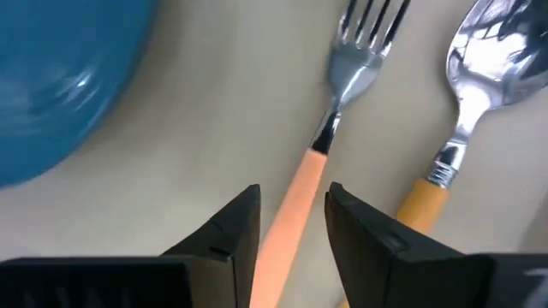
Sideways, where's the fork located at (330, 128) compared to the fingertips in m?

Roughly 0.016 m right.

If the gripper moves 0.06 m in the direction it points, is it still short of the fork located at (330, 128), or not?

No.

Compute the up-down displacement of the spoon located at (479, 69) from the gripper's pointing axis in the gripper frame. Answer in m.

Shift 0.049 m up to line up.

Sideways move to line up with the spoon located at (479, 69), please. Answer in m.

Something like 0.071 m right.

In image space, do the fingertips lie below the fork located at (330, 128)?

Yes.

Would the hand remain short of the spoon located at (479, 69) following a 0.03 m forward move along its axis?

No.

